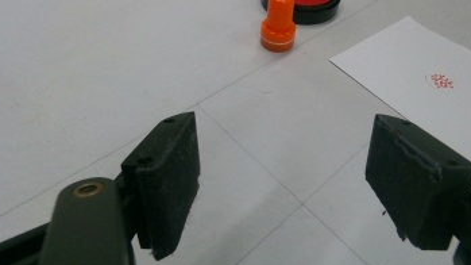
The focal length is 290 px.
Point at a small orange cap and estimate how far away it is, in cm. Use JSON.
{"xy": [277, 26], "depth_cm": 20.7}
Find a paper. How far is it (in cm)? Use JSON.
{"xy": [460, 95], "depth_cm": 20.7}
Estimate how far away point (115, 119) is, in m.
0.171
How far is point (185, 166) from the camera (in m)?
0.095
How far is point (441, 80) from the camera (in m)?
0.215
